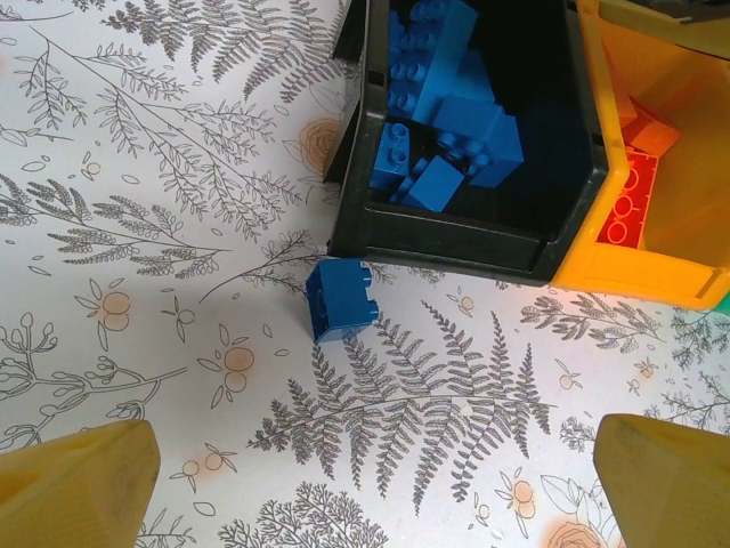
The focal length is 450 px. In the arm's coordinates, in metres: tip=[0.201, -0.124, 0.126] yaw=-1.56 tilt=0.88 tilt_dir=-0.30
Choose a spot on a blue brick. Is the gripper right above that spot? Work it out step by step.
Blue brick: pixel (340, 299)
Spot straight below the gripper: (284, 444)
Offset right in the image ≈ 0.016 m
Offset up in the image ≈ 0.059 m
Image right, in the arm's axes = (cos(yaw), sin(yaw)) = (cos(-1.56), sin(-1.56)) = (0.011, -1.000)
Image up, in the arm's axes = (-sin(yaw), cos(yaw)) = (1.000, 0.011)
Move = offset right × image right + offset up × image up = 0.016 × (0.011, -1.000) + 0.059 × (1.000, 0.011) = (0.059, -0.015) m
Goal = tip + move = (0.201, -0.124) + (0.059, -0.015) = (0.260, -0.139) m
Distance to move = √(0.059² + (-0.015)²) = 0.061 m
Lined up (within 0.02 m)? 0.061 ≥ 0.02, so no
